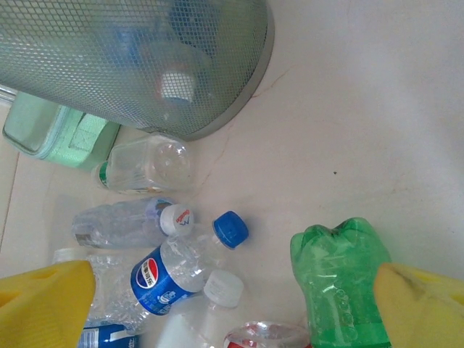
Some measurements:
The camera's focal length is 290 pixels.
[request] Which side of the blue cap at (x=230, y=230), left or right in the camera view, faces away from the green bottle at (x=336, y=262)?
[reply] Left.
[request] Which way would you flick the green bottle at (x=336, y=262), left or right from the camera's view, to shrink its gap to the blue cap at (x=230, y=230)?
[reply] Left.
